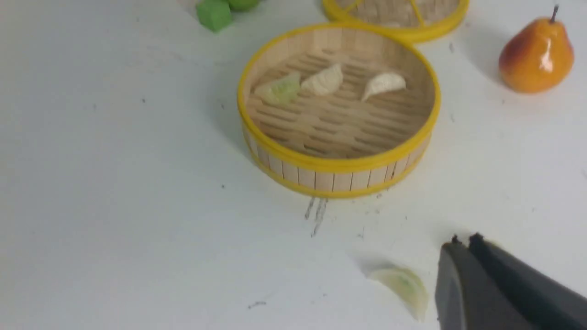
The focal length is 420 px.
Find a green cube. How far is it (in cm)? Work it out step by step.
Location: (218, 16)
Edge pixels: (197, 16), (230, 16)
Size in pixels = 230 − 197 = 33 px
Real size ≈ 4.8 cm
Distance from the camera = focal length × real size ÷ size in pixels = 420 × 4.8 ÷ 33 = 61.1 cm
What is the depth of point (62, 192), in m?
0.464
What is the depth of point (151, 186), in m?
0.463
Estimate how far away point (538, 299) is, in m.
0.083
